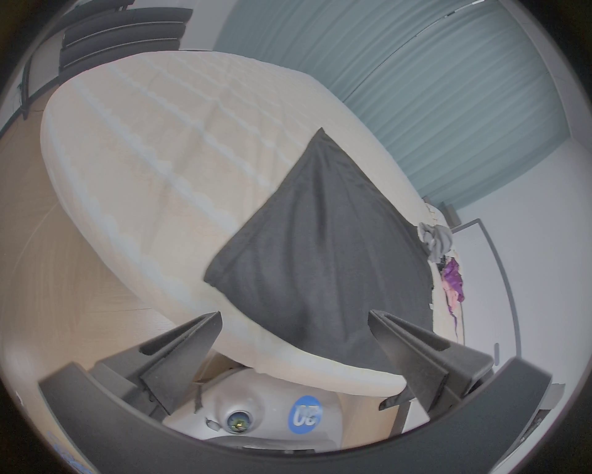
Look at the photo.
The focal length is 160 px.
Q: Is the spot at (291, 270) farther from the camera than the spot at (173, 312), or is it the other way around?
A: the spot at (291, 270)
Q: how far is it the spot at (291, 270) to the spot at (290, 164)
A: roughly 0.166 m
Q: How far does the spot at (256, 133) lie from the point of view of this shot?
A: roughly 0.224 m
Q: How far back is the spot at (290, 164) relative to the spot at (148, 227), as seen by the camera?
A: roughly 0.133 m
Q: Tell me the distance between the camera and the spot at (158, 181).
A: roughly 0.118 m
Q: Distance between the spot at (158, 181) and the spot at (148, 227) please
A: roughly 0.046 m
